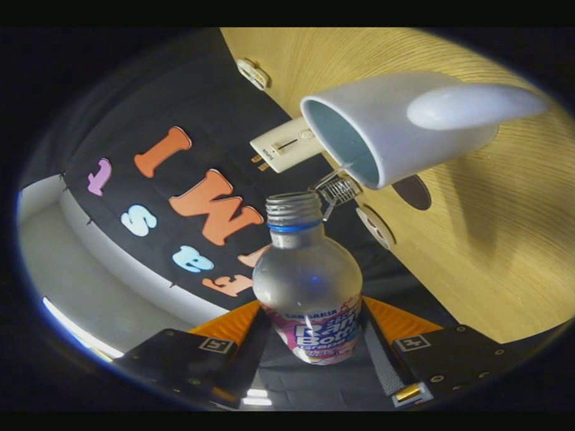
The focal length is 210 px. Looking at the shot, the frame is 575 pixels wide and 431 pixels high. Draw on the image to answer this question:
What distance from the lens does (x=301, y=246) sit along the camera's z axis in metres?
0.101

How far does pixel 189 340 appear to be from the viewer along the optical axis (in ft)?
0.226

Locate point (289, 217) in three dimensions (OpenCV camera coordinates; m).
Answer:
(0.001, 0.001, 0.097)

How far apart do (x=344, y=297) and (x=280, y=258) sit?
4.1 cm

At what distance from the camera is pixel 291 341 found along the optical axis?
107 millimetres

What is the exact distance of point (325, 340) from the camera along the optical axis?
100mm

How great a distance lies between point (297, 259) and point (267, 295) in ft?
0.092

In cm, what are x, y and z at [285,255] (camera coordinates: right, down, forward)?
(-0.1, 2.3, 10.1)

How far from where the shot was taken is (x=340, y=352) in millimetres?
109

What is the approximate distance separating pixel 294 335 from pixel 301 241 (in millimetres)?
67

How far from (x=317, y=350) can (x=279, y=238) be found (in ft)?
0.289

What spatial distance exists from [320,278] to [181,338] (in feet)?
0.254

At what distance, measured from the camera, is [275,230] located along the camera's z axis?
0.335 ft

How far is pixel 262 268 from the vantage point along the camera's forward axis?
0.105m

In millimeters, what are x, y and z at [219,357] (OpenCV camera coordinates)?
(-29, 64, 60)

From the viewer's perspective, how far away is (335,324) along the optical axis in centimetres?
9.7

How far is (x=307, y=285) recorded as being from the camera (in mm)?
93
